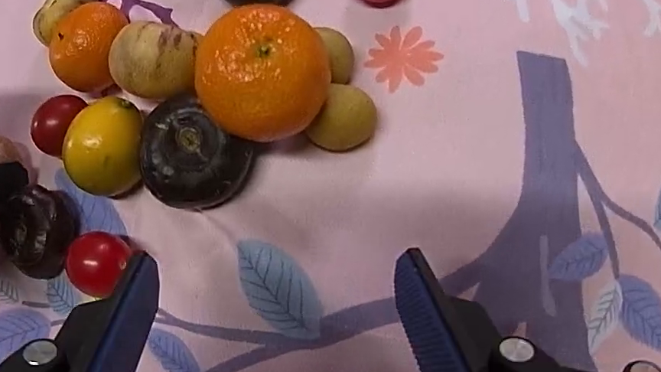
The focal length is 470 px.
### Suppose the mandarin at (262, 62) gets carried past the small red tomato at (96, 262) to its far side. Would it go right or left across the image?
A. right
B. left
B.

### If the small red tomato at (96, 262) slides left in the image, does the sideways gap between it and the mandarin at (262, 62) get smaller?
A. yes
B. no
B.

### With scissors working up from the picture's bottom, which of the small red tomato at (96, 262) or the mandarin at (262, 62) do they reach first?
A. the small red tomato
B. the mandarin
A.

